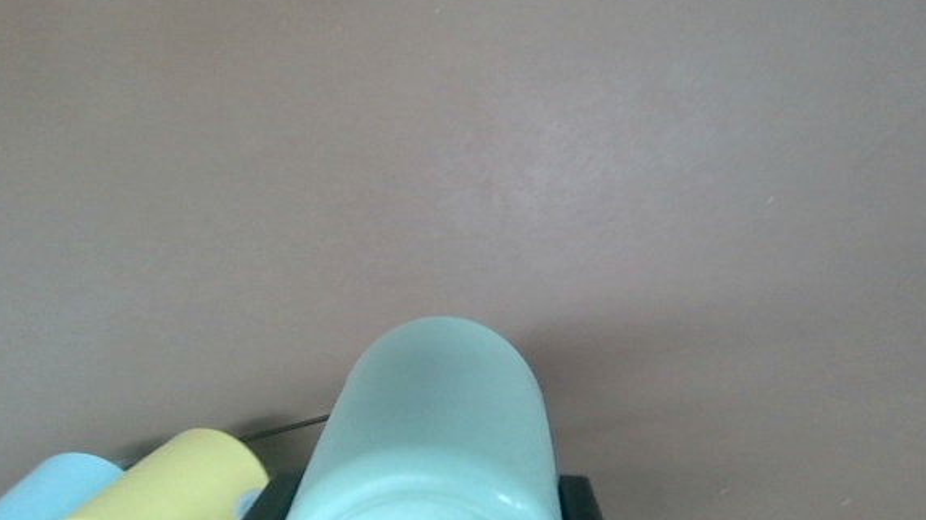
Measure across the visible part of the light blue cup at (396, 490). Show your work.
True size ≈ 5.3 cm
Edge pixels: (298, 490), (556, 490)
Size in pixels = 556 − 298 = 258 px
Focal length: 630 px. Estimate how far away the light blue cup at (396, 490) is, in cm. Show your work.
Depth = focal length × true size ÷ size in pixels = 630 × 5.3 ÷ 258 = 12.9 cm
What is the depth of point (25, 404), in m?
0.438
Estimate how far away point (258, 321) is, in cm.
41.2
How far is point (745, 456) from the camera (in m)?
0.373
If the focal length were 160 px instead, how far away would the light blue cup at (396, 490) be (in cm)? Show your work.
Depth = focal length × true size ÷ size in pixels = 160 × 5.3 ÷ 258 = 3.3 cm
